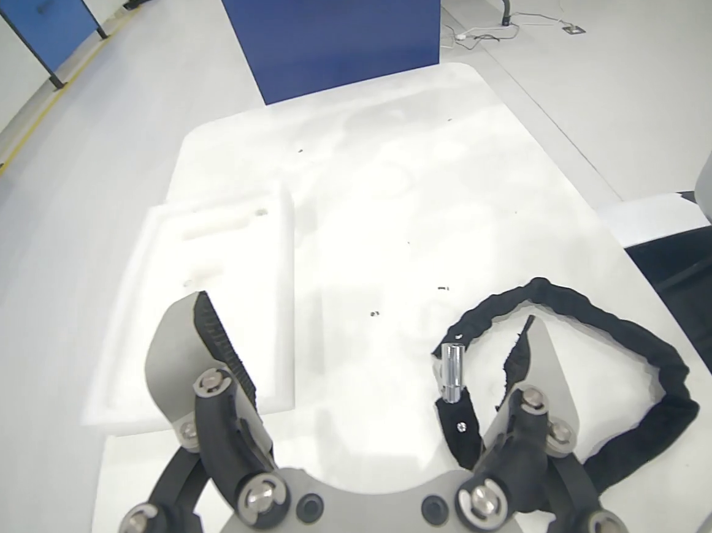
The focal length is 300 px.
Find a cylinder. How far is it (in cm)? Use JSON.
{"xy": [450, 371], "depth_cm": 24.3}
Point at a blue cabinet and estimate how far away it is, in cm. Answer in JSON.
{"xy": [337, 29], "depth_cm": 53.9}
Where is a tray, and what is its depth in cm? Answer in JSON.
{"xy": [202, 269], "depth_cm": 35.2}
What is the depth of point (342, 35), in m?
0.546
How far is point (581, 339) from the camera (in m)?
0.273
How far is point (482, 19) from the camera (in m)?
2.043
